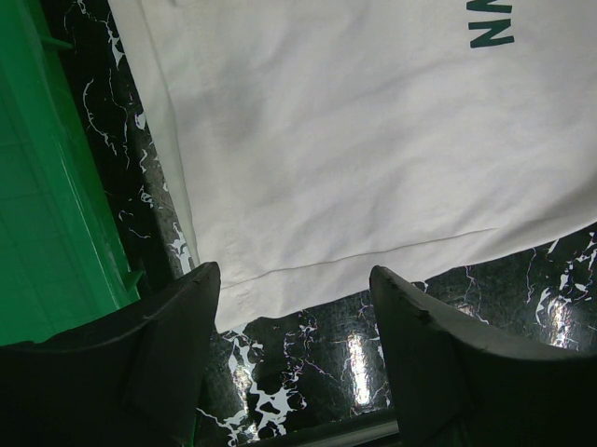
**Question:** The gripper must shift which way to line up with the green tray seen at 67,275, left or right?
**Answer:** left

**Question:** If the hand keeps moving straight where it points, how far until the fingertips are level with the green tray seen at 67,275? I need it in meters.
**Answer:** 0.038 m

